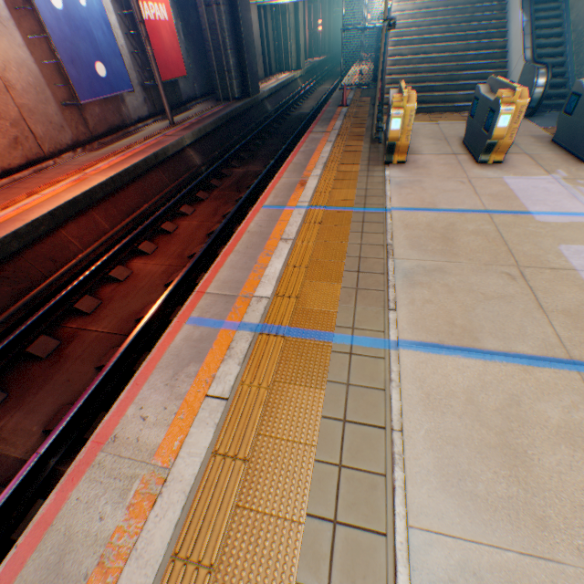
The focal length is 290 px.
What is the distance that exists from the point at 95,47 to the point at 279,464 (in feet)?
42.3

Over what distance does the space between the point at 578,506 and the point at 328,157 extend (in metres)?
7.58

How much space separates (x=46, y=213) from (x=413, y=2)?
1489 centimetres

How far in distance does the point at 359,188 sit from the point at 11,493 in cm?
669

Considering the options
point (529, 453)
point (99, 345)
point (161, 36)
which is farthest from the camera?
point (161, 36)

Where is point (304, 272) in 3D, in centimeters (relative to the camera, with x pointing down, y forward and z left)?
(-27, 397, -17)

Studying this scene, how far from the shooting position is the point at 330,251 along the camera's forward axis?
14.2 feet

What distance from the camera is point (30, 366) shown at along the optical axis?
185 inches

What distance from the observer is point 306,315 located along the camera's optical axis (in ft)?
11.1

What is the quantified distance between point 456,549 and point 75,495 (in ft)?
8.71

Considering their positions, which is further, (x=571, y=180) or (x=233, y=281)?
(x=571, y=180)

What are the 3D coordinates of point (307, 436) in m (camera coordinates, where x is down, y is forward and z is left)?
(1.17, 2.36, -0.13)

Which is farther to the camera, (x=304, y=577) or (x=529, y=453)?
(x=529, y=453)

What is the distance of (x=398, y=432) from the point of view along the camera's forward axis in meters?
2.34

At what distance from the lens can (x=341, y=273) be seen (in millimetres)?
3922

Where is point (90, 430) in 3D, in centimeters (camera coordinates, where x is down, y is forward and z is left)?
(173, 366, 252)

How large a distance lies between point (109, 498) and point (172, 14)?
1863 centimetres

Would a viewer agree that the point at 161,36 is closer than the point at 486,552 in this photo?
No

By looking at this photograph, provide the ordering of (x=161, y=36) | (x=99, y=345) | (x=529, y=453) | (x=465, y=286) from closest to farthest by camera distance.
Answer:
1. (x=529, y=453)
2. (x=465, y=286)
3. (x=99, y=345)
4. (x=161, y=36)

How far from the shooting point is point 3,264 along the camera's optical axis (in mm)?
5602

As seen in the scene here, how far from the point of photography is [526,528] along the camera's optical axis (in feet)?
5.99

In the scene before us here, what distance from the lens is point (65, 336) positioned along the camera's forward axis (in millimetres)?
5148

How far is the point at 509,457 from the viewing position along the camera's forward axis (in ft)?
6.98
